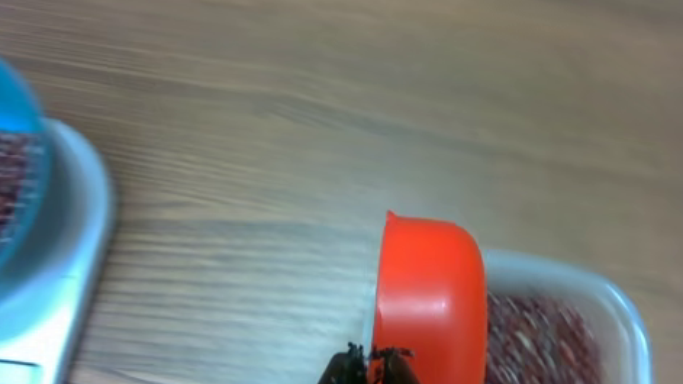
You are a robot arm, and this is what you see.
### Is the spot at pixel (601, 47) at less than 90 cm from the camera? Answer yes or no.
Yes

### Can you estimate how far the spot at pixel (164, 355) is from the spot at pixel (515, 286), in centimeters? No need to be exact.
23 cm

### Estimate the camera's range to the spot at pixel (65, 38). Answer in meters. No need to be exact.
0.40 m

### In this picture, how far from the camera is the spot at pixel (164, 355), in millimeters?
313 mm

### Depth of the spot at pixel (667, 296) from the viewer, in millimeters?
319 mm

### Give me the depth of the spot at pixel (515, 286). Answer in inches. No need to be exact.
11 in

